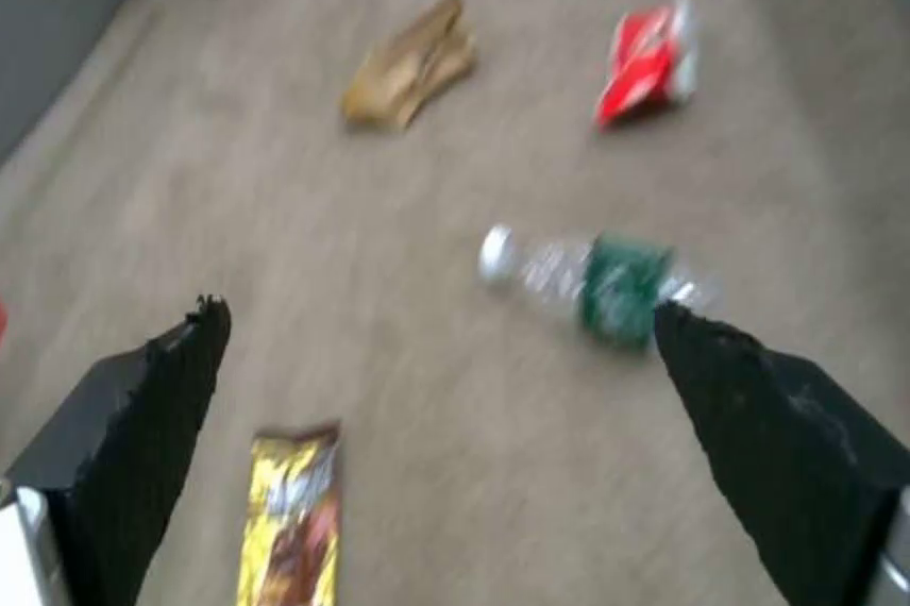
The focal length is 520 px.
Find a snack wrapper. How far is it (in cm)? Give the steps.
Pixel: (291, 544)
Edge pixels: (242, 536), (339, 541)
Apparent size = sqrt((339 - 242)^2 + (541 - 536)^2) = 97 px
Real size: about 7.6 cm
Distance = focal length * real size / apparent size = 520 * 7.6 / 97 = 40.7 cm
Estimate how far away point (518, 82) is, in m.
0.609
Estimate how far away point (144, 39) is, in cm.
91.9
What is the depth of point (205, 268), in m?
0.571
